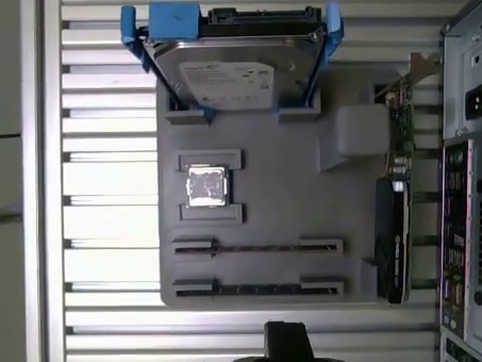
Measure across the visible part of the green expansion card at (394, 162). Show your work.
Physical size ≈ 15.8 cm
Endpoints: (393, 302), (395, 84)
Size in pixels = √((395 - 393)² + (302 - 84)²) = 218 px
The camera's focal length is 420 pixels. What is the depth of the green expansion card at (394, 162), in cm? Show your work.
Distance = focal length · physical size / size in pixels = 420 · 15.8 / 218 = 30.4 cm
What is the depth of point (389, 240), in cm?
30.1
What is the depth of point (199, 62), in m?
0.250
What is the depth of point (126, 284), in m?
0.380
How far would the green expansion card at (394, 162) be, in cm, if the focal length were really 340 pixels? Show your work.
Distance = focal length · physical size / size in pixels = 340 · 15.8 / 218 = 24.6 cm
